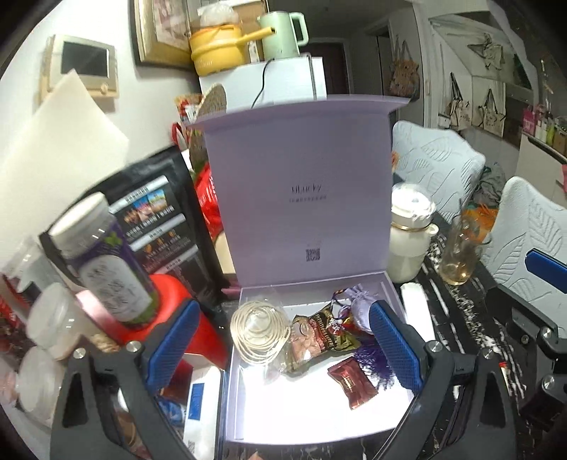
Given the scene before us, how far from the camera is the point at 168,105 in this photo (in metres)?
0.589

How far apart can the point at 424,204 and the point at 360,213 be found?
0.108m

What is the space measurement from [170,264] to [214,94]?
0.413 metres

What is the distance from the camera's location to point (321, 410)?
0.205 metres

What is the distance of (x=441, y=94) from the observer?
1.144 meters

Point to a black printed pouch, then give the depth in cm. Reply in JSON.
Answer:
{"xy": [160, 226], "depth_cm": 24.0}

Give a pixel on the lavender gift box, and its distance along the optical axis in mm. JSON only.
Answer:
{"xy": [388, 288], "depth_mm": 287}

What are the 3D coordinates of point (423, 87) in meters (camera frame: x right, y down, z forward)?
(1.187, -1.278, 1.195)

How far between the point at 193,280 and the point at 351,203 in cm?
23.9

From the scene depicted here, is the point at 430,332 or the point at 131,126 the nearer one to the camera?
the point at 430,332

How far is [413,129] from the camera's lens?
2.025ft

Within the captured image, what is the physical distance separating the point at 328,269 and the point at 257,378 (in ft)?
0.607

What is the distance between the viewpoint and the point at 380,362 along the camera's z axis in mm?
235

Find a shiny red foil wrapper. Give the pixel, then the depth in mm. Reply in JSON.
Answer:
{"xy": [353, 382], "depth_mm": 223}

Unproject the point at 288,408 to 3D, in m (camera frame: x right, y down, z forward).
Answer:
(0.008, 0.215, 0.214)

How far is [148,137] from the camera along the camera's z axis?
493 millimetres

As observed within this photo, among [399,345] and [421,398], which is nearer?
[421,398]

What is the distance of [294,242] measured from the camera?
0.283m

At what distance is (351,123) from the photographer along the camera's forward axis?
0.215 m

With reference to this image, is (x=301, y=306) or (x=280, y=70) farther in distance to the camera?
(x=280, y=70)

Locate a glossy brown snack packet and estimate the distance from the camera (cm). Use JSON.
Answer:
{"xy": [324, 334], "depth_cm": 25.5}
